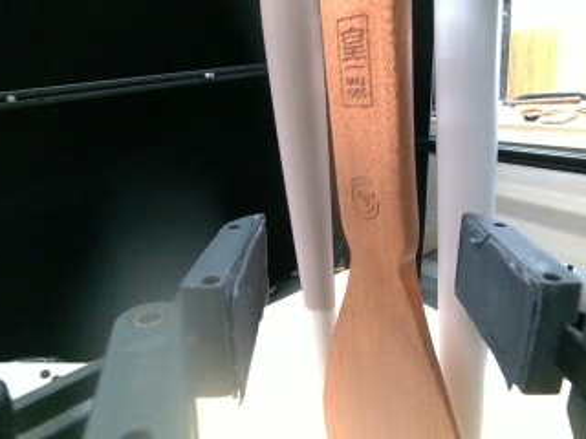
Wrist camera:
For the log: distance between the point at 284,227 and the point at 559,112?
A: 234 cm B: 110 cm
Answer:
B
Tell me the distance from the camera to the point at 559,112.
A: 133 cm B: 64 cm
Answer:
A
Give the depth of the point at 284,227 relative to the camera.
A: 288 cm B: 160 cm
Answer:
B
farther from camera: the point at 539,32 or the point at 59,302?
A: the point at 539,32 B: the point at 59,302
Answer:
A
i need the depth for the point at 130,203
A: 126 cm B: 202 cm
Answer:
A
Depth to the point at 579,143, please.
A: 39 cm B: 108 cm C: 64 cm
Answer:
B
